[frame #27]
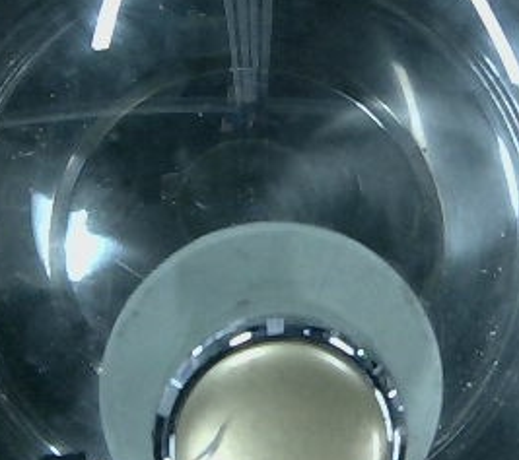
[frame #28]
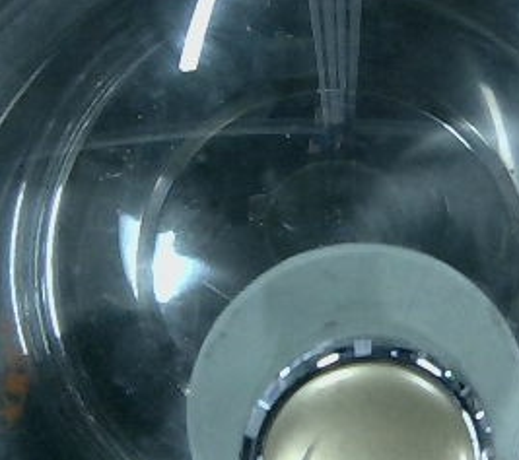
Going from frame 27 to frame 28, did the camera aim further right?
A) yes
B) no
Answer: B
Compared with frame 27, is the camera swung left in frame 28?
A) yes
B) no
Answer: A
